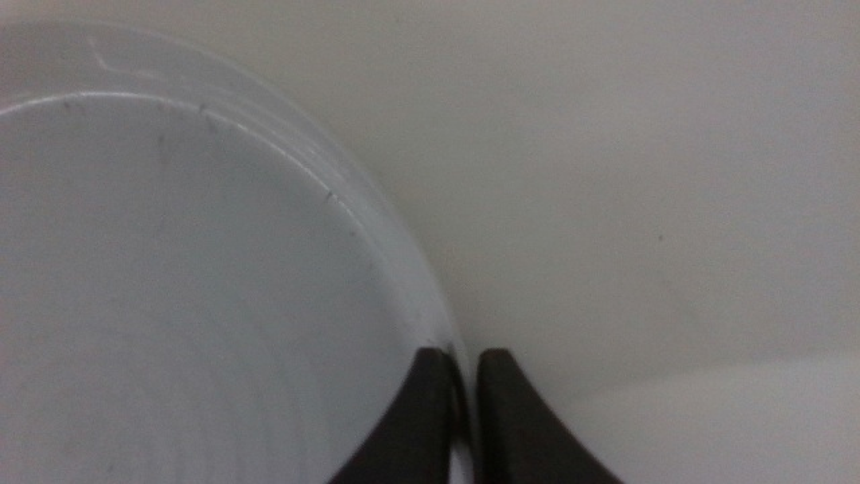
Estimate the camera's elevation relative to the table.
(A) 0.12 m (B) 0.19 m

(A)

